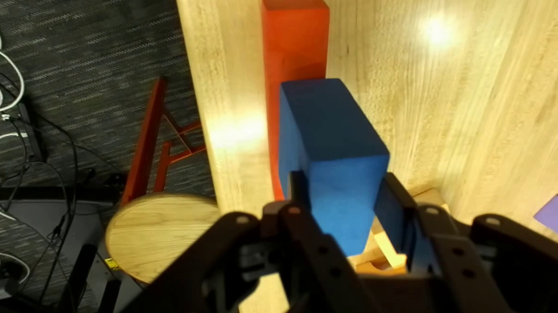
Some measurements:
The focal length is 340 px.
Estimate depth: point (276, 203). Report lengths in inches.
5.6 in

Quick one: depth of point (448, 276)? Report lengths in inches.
3.3 in

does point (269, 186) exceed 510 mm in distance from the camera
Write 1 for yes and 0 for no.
0

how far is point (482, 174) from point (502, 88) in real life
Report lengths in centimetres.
9.4 cm

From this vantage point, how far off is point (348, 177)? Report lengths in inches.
5.9 in

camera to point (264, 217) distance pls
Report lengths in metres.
0.129 m

